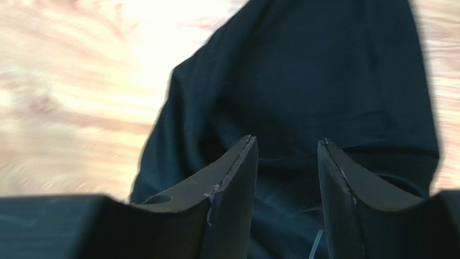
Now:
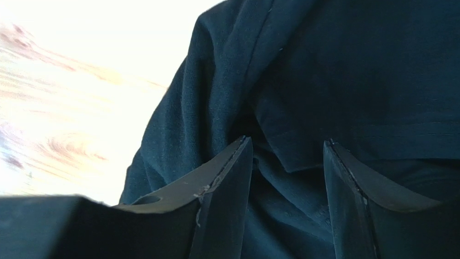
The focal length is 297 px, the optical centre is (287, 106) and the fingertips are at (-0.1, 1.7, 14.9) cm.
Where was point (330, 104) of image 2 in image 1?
[269, 117]
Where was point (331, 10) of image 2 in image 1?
[256, 55]
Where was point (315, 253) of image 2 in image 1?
[282, 243]
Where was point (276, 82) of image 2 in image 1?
[228, 107]
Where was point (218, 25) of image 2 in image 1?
[184, 73]
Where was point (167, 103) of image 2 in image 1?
[155, 130]
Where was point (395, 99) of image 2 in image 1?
[313, 107]
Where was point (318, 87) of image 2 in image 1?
[259, 106]
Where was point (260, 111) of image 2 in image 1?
[221, 128]
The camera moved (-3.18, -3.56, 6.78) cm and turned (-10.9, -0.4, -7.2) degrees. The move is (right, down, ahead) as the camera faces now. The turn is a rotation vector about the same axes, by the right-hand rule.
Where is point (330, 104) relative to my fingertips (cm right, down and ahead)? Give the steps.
Match in image 1: (269, 117)
Lens distortion: small
Corrected for the turn = (269, 117) rotated by (10.9, 0.4, 7.2) degrees = (273, 58)
Shift in x = 273 - 330 = -57 px
Pixels from centre = 273 - 287 = -14 px
Depth = (focal length · move right - pixels from centre · move ahead) / shift = (297 · (-3.18) - (-14) · 6.78) / (-57) = (-944.46 - (-94.92)) / (-57) = -849.54 / (-57) = 14.9 cm
Right of the camera = (x - centre x) · depth / focal length = (330 - 287) · 14.9 / 297 = 2.2 cm
Down from the camera = (y - centre y) · depth / focal length = (104 - 106) · 14.9 / 297 = -0.1 cm
Offset = (right, down, depth) - fingertips = (2.2, -0.1, 14.9) - (-0.1, 1.7, 14.9) = (2.3, -1.8, 0.0) cm
Would the fingertips close on that exact spot? maybe
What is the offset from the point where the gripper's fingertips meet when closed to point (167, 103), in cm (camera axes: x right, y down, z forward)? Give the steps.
Match in image 1: (155, 130)
Lens distortion: small
Corrected for the turn = (155, 130) rotated by (10.9, 0.4, 7.2) degrees = (158, 57)
Shift in y = 57 - 103 = -46 px
Pixels from centre = 57 - 106 = -49 px
Depth = (focal length · move down - pixels from centre · move ahead) / shift = (297 · (-3.56) - (-49) · 6.78) / (-46) = (-1057.32 - (-332.22)) / (-46) = -725.1 / (-46) = 15.8 cm
Right of the camera = (x - centre x) · depth / focal length = (167 - 287) · 15.8 / 297 = -6.4 cm
Down from the camera = (y - centre y) · depth / focal length = (103 - 106) · 15.8 / 297 = -0.2 cm
Offset = (right, down, depth) - fingertips = (-6.4, -0.2, 15.8) - (-0.1, 1.7, 14.9) = (-6.3, -1.9, 0.9) cm
Would the fingertips close on that exact spot? no
